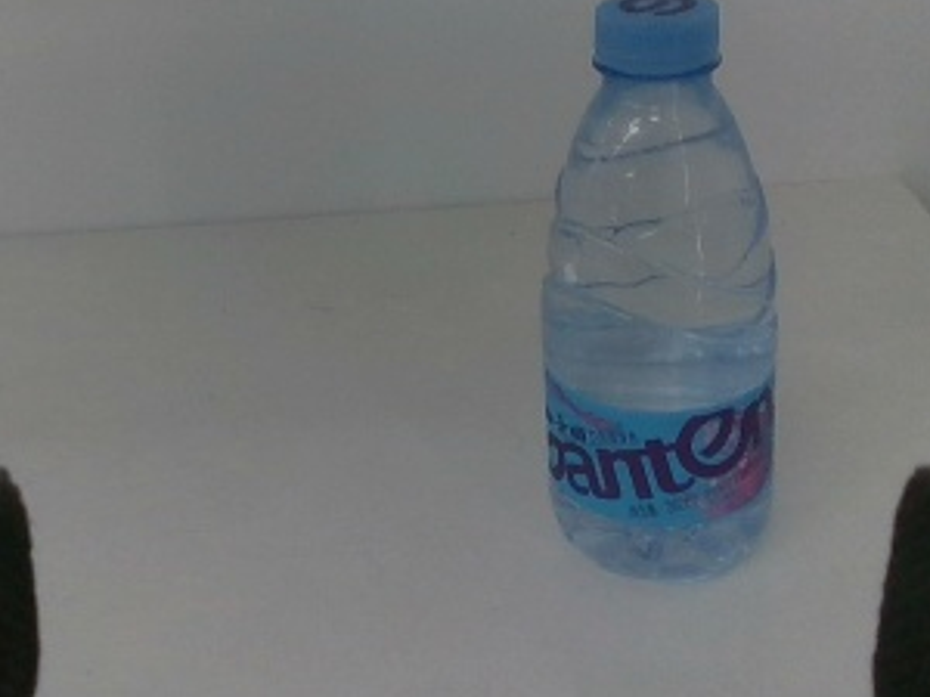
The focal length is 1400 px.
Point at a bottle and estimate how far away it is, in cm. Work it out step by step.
Position in the image: (664, 267)
Opposite edges: (544, 284), (773, 284)
Size in pixels = 773 - 544 = 229 px
Physical size ≈ 6.2 cm
Distance from the camera = focal length × physical size / size in pixels = 1400 × 6.2 / 229 = 37.9 cm
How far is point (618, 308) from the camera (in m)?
0.375
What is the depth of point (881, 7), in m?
0.623
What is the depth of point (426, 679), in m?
0.382
